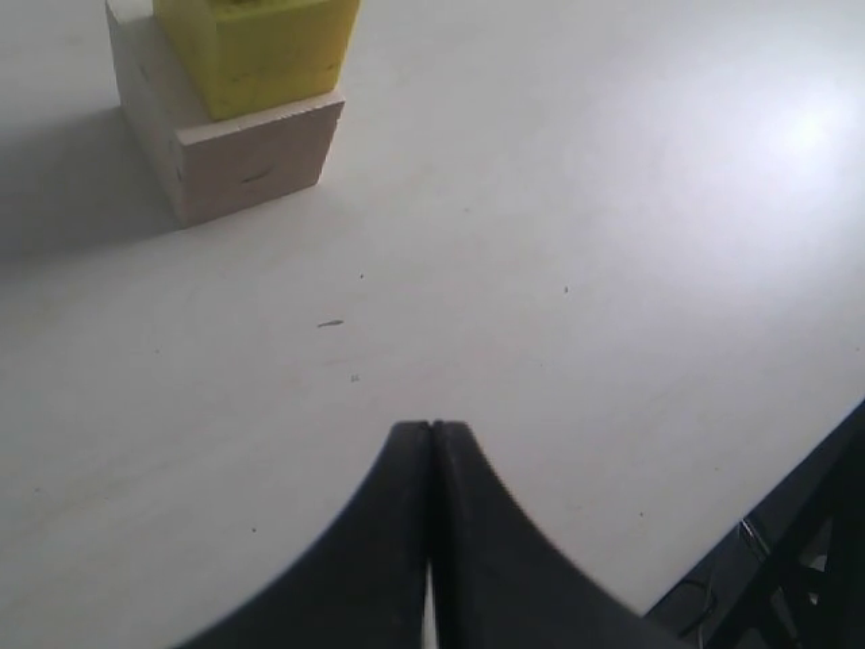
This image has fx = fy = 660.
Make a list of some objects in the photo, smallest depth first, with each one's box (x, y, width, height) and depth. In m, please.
yellow block: [153, 0, 207, 120]; 0.261 m
wooden block: [107, 0, 238, 224]; 0.310 m

